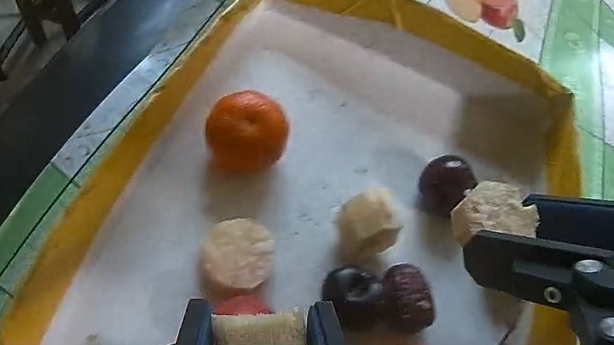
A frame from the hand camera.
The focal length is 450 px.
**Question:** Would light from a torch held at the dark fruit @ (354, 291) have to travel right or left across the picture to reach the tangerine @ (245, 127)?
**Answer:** left

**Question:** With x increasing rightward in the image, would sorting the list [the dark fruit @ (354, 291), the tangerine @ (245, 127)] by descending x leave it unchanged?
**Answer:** yes

